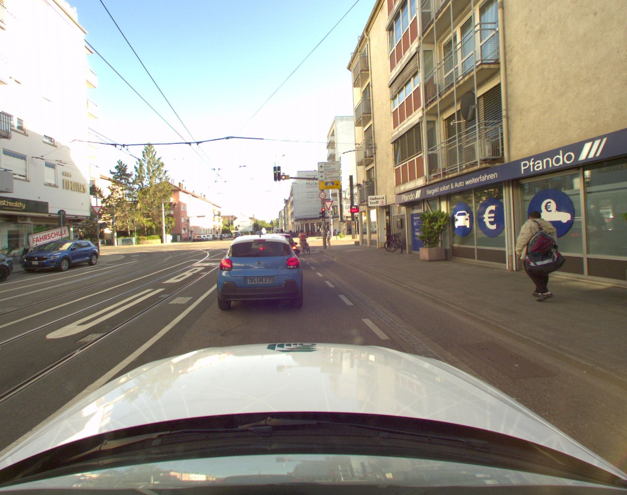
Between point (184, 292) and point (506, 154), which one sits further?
point (506, 154)

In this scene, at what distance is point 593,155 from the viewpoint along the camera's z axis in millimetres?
6073

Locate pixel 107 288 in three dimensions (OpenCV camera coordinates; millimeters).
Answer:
(-6145, 1195, 8498)

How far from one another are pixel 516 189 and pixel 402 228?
295 inches

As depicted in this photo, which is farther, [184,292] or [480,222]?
[480,222]

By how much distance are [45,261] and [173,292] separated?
1092 cm

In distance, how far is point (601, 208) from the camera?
21.7 ft

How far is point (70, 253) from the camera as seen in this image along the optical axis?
1474 centimetres

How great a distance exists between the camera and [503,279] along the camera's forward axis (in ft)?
24.9

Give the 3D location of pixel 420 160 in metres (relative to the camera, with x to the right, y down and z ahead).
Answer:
(4.25, -3.52, 12.33)

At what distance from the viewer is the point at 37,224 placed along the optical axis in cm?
1915

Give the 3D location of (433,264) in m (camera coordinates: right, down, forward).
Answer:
(4.03, 0.54, 10.69)

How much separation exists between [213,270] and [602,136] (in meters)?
11.5

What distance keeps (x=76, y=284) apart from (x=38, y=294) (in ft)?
5.16

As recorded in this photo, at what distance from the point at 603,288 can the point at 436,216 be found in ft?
19.5

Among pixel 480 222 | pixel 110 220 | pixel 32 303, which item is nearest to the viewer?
pixel 32 303

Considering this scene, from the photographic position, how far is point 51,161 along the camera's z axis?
18432 mm

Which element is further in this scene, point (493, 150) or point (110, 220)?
point (110, 220)

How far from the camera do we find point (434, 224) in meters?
11.7

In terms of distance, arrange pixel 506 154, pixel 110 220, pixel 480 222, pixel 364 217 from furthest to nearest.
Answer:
pixel 110 220, pixel 364 217, pixel 480 222, pixel 506 154

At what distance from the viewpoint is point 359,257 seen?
14812mm

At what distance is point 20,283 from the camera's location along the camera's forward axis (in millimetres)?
10674

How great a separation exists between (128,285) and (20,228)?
16.4 meters
